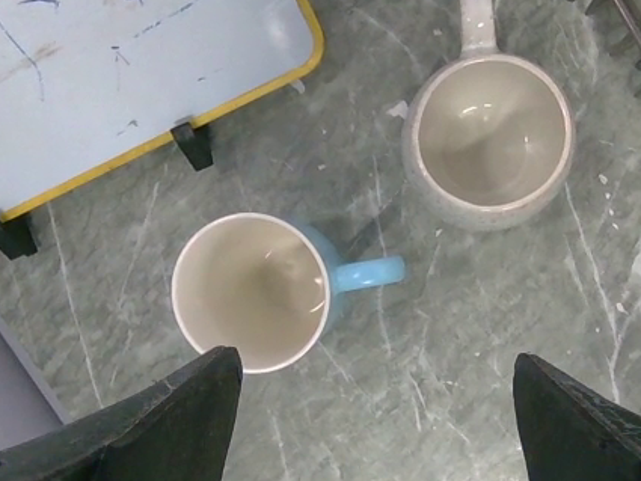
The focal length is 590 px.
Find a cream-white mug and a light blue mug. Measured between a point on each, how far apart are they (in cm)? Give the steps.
Cream-white mug: at (490, 133), depth ≈ 35.8 cm
Light blue mug: at (258, 285), depth ≈ 40.4 cm
Gap across the image ≈ 17.6 cm
Depth gap = 40.4 − 35.8 = 4.6 cm
Total distance = √(gap across the image² + depth gap²) = √(17.6² + 4.6²) = 18.2 cm
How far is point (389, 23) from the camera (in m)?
0.38
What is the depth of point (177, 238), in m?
0.41
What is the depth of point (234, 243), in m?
0.34
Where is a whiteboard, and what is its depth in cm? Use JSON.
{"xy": [61, 42], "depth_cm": 33.4}
